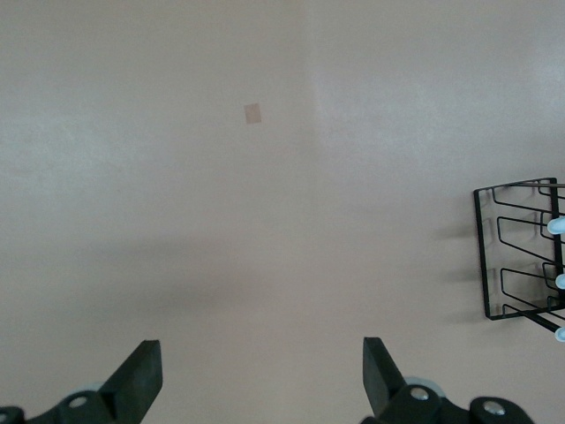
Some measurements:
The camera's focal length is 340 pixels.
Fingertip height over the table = 40.5 cm.
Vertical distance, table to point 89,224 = 0.0 cm.
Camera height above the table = 56.1 cm.
